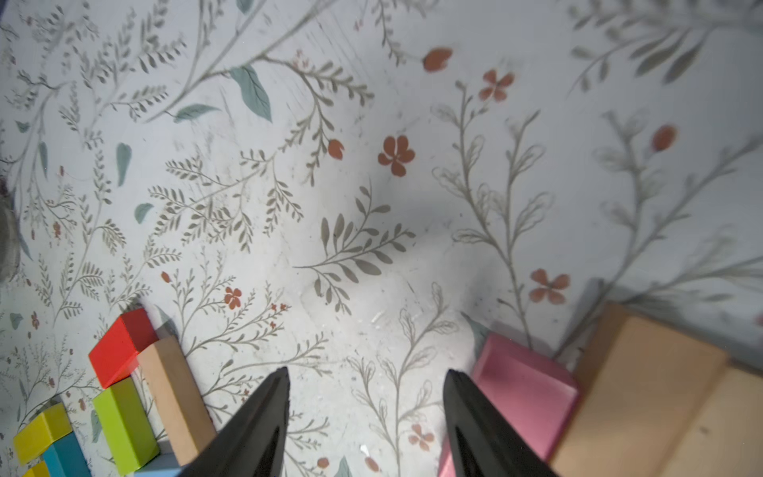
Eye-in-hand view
To help someone find the pink block at pixel 528,386, should I tell them to look left of the lime green block at pixel 128,433 in the image? No.
If every pixel's y is replaced by the image height minus y, which side of the red block at pixel 131,335 does the pink block at pixel 528,386 land on, left or right? Right.
Once the photo is flipped left to right, which side of the frame holds the red block at pixel 131,335, left or right? Right.
Coming at the lime green block at pixel 128,433 from the side nearest the gripper: is that from the left or right in the image? Right.
If the left and right halves of the photo were swapped, would the plain tan wooden block at pixel 186,421 end up in the left half? No.
